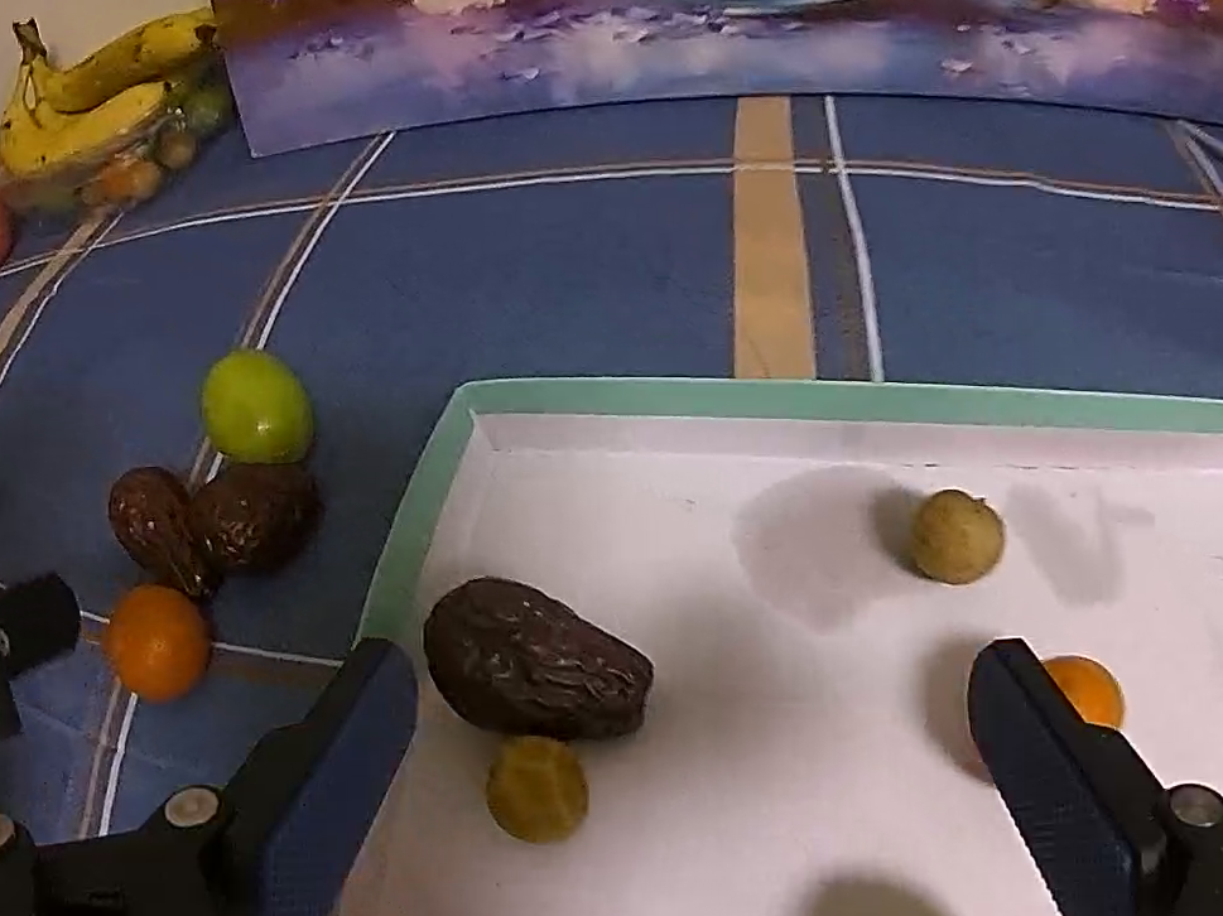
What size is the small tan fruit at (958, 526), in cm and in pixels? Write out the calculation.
Real size ≈ 2.4 cm
Edge pixels: (950, 584), (964, 490)
Size in the image = √((964 - 950)² + (584 - 490)²) = 95 px
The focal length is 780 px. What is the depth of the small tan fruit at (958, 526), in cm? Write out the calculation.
Depth = focal length · real size / size in the image = 780 · 2.4 / 95 = 19.7 cm
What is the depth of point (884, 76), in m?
0.345
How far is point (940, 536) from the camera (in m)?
0.184
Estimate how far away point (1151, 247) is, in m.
0.271
